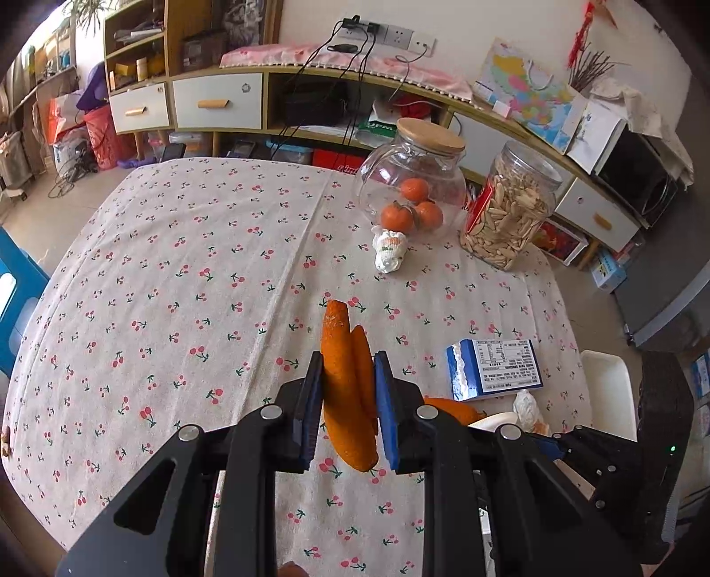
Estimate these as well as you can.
From where this photo was taken, how far away is the point at column 533, row 178?
(1) 23.5 cm
(2) 15.3 cm
1
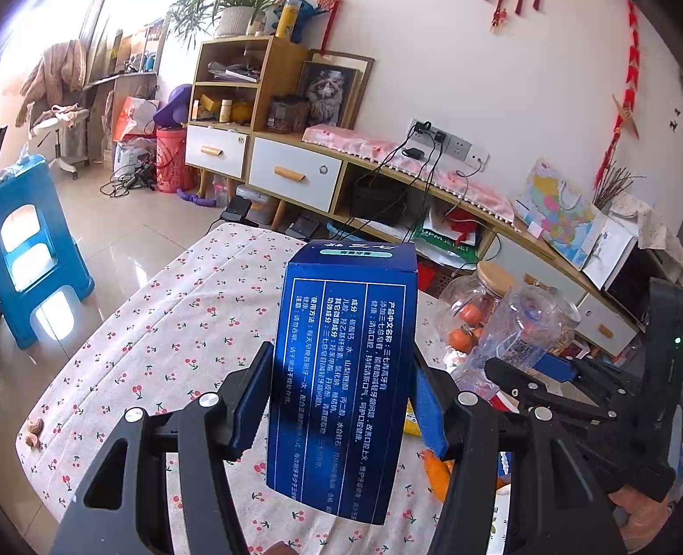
From where this photo was taken, how far away is the point at column 566, row 224?
(1) 80.5 cm
(2) 159.3 cm
1
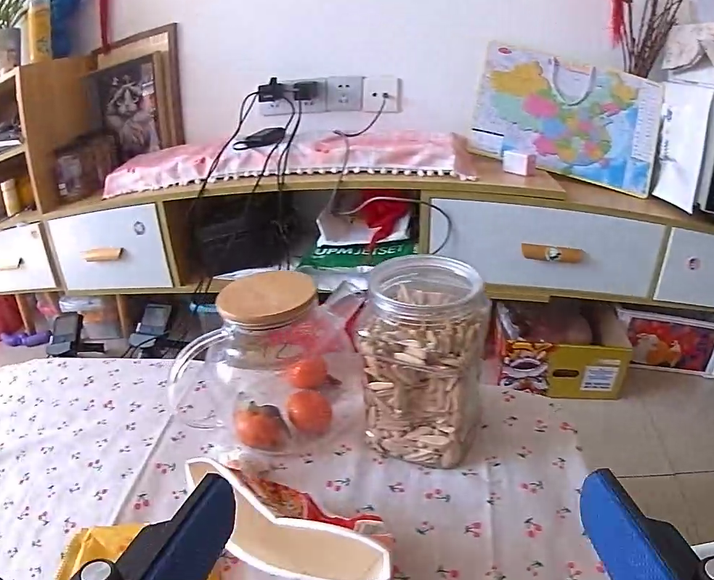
From where this photo was taken, how far away is the point at column 43, row 199?
(1) 151.1 cm
(2) 56.9 cm
(3) 34.9 cm
(4) 92.7 cm
4
